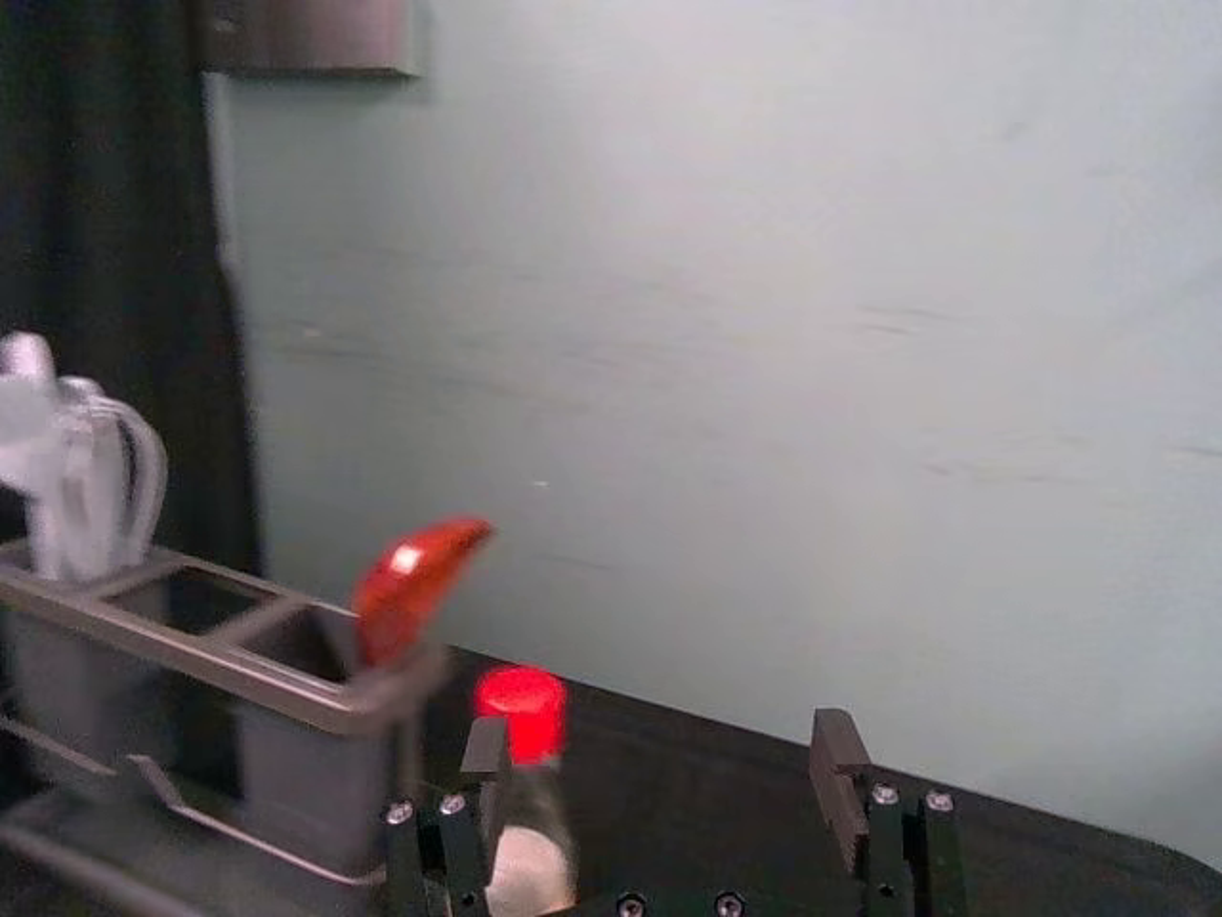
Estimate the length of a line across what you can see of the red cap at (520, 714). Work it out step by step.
Real size ≈ 3.3 cm
Opposite edges: (520, 667), (520, 763)
Size in the image = 763 − 667 = 96 px
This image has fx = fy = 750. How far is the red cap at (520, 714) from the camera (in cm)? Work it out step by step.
Depth = focal length × real size ÷ size in the image = 750 × 3.3 ÷ 96 = 25.8 cm
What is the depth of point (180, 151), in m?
0.875
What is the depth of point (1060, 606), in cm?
72.8
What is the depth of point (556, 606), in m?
0.934
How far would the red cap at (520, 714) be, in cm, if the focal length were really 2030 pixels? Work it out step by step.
Depth = focal length × real size ÷ size in the image = 2030 × 3.3 ÷ 96 = 69.8 cm
